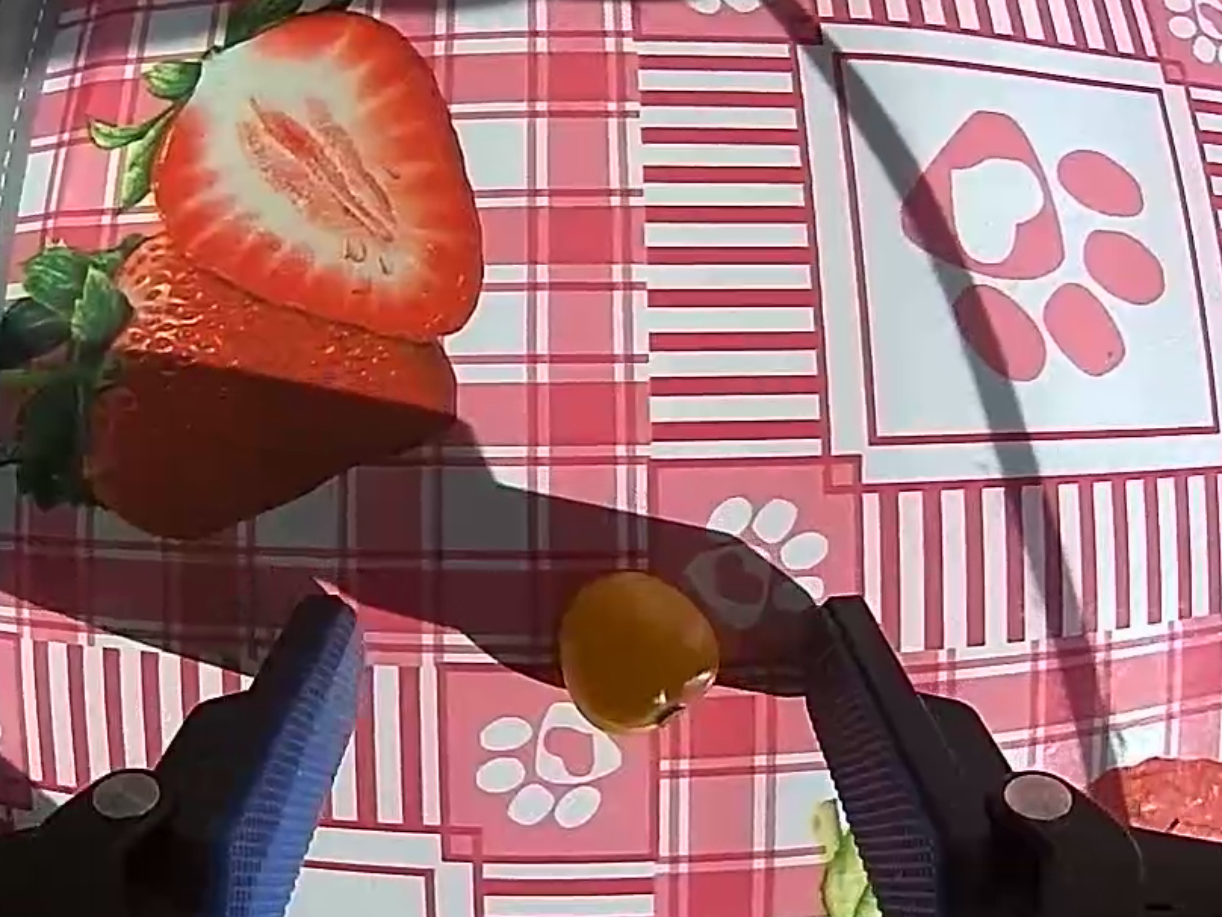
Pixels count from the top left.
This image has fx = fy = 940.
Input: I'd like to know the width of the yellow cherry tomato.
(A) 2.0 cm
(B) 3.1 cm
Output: A
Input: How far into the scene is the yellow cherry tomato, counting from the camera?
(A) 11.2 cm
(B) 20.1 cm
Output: A
